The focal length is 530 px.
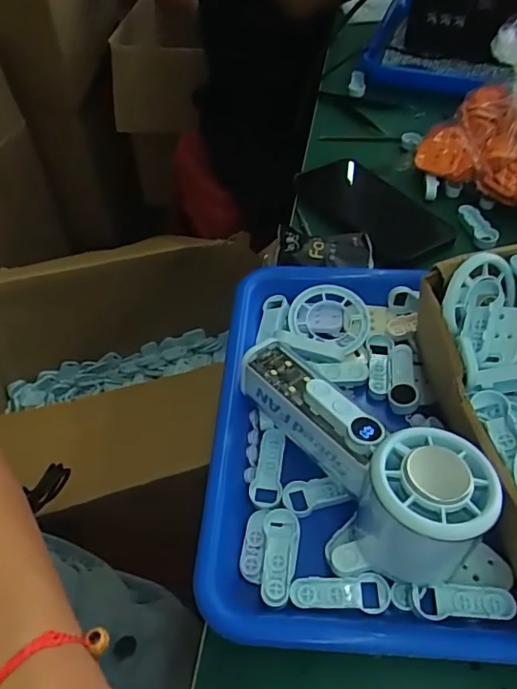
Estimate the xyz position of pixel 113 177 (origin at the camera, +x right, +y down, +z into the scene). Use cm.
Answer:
(-35.3, -40.6, 129.0)

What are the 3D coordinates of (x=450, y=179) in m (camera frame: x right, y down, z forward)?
(0.167, -0.143, 0.462)

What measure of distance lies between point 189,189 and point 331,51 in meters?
0.595

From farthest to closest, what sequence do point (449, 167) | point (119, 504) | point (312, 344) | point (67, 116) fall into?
1. point (67, 116)
2. point (119, 504)
3. point (449, 167)
4. point (312, 344)

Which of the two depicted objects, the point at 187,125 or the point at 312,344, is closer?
the point at 312,344

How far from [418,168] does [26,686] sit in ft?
1.478

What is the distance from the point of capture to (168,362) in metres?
0.869

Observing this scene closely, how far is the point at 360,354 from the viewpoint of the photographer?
1.198ft

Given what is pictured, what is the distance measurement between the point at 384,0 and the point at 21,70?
0.863 meters

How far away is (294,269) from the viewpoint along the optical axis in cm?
39.1

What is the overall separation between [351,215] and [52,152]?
3.483 feet

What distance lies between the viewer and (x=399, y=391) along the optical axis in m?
0.336

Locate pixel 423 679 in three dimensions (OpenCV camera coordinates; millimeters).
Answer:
(80, 164, 259)

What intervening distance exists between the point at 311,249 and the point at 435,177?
15.4 centimetres

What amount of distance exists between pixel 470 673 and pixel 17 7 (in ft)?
4.340

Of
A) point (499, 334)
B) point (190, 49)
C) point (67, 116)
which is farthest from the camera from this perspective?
point (67, 116)

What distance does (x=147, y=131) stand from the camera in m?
1.160

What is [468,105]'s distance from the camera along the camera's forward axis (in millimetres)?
486

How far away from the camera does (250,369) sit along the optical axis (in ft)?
1.015

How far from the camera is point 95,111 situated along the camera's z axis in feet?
3.838

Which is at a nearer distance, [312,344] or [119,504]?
[312,344]

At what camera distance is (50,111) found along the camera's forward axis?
4.020 ft

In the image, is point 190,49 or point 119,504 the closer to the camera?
point 119,504
